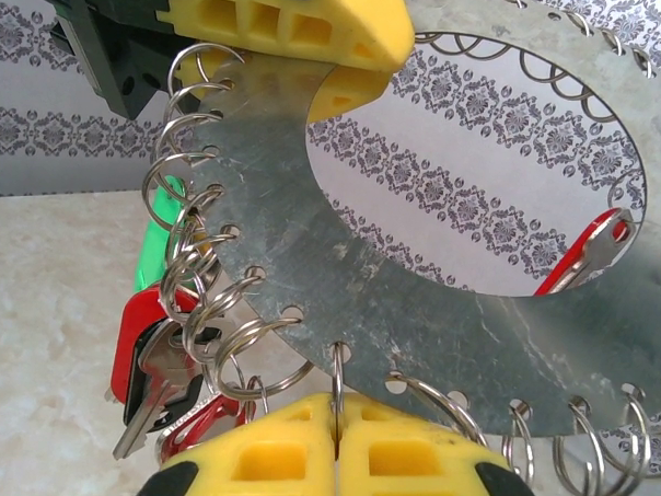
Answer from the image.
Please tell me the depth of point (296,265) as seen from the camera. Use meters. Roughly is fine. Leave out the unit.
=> 0.09
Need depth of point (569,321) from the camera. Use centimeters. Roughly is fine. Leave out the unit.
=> 9
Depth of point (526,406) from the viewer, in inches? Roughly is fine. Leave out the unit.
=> 3
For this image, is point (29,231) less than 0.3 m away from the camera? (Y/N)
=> N
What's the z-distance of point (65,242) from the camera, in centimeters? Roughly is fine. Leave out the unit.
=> 56
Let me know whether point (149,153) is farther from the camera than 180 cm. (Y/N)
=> N
